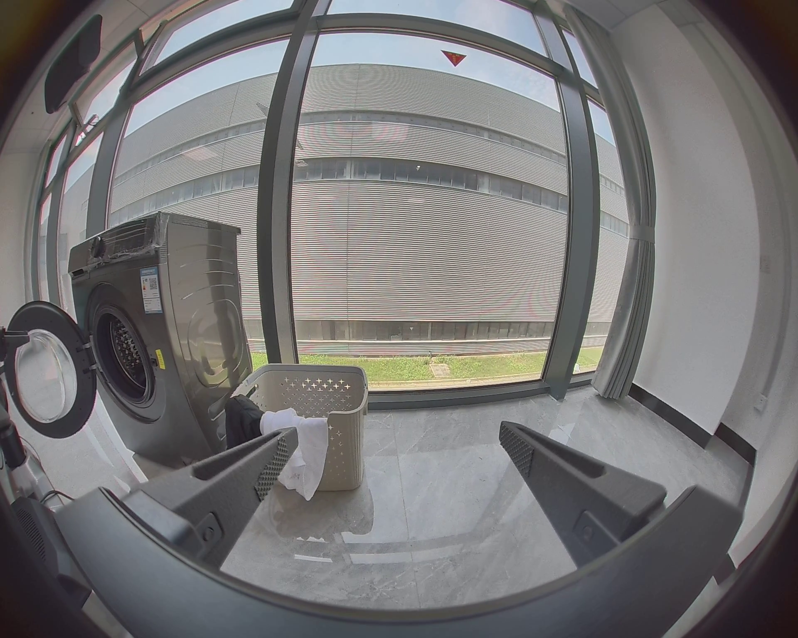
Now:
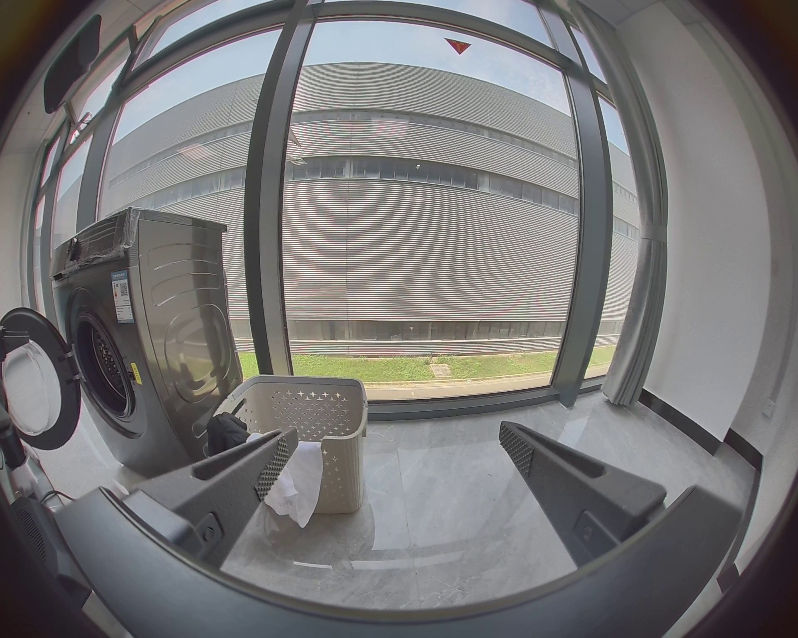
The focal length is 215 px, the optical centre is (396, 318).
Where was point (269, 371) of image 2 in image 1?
[279, 362]
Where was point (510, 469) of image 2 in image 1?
[501, 456]
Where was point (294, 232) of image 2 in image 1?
[298, 232]
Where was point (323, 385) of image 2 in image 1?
[328, 372]
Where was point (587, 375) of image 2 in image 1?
[577, 371]
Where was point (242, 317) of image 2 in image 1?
[254, 317]
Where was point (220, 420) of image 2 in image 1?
[238, 399]
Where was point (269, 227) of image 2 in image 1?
[279, 230]
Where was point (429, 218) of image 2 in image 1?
[425, 222]
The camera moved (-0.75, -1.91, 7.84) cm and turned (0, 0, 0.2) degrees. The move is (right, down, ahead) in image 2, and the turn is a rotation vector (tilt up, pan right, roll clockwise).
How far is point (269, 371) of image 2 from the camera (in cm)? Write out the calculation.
Match in image 1: (279, 362)
Lens distortion: too large to triangulate
Depth ≈ 71.7 cm
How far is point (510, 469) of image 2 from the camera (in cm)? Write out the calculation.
Match in image 1: (501, 456)
Lens distortion: too large to triangulate
Depth ≈ 60.3 cm
